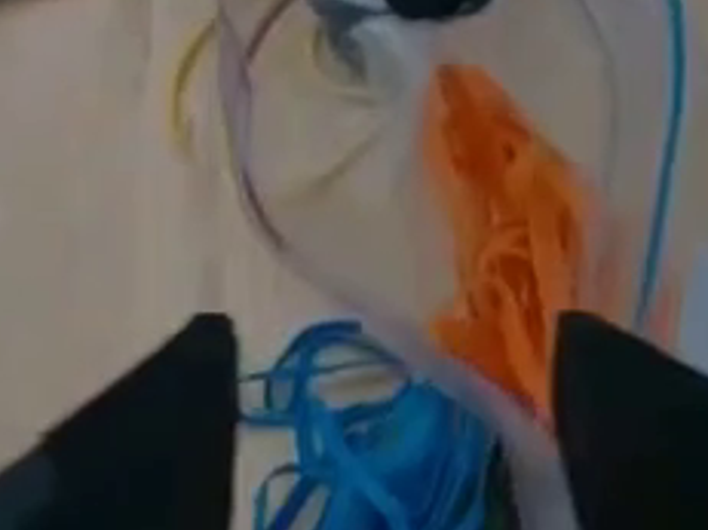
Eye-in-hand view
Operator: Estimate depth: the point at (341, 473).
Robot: About 35.6 centimetres.
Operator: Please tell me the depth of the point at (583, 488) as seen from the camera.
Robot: About 10.0 centimetres.
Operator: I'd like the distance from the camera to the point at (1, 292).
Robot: About 48.9 centimetres.
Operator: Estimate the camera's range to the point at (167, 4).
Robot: About 55.9 centimetres.
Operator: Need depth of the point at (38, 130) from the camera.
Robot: About 54.0 centimetres.
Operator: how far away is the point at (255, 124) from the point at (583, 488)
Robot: About 40.4 centimetres.
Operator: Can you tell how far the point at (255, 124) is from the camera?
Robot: About 48.7 centimetres.
